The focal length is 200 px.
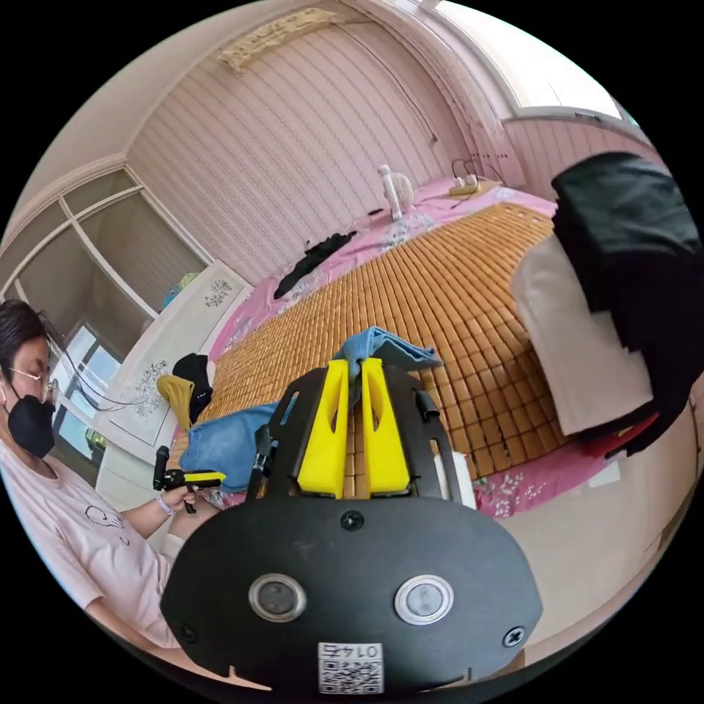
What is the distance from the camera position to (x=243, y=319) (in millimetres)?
1512

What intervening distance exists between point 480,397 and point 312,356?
1.596 feet

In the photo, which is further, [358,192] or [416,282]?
[358,192]

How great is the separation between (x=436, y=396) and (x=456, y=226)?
0.716 metres

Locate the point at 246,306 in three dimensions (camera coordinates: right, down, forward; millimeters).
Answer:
(-987, -489, 1725)

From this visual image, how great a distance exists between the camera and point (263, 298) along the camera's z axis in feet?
4.931

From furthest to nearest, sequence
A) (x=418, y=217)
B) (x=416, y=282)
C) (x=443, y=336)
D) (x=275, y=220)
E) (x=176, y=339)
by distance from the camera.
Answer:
(x=275, y=220) > (x=176, y=339) > (x=418, y=217) > (x=416, y=282) > (x=443, y=336)

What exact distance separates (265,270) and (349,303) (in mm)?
1771

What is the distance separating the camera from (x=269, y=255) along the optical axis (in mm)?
1875

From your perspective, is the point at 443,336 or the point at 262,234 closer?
the point at 443,336

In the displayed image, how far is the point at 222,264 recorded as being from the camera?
1846 mm

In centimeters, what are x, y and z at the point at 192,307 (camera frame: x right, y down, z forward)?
(-139.8, -44.6, 143.6)

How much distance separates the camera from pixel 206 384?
948mm

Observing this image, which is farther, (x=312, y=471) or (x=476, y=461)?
(x=476, y=461)

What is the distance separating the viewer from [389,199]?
946 mm

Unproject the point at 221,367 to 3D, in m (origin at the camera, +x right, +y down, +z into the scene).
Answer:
(-0.827, 0.051, 1.134)

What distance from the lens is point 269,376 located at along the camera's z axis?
71.7 cm

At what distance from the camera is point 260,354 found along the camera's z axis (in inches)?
34.59

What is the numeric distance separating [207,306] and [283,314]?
113.5cm

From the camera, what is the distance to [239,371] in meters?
0.909

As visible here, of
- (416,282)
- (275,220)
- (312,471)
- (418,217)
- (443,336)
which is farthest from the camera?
(275,220)

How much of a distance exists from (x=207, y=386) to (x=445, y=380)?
113.3cm

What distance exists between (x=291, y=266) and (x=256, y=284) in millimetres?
702
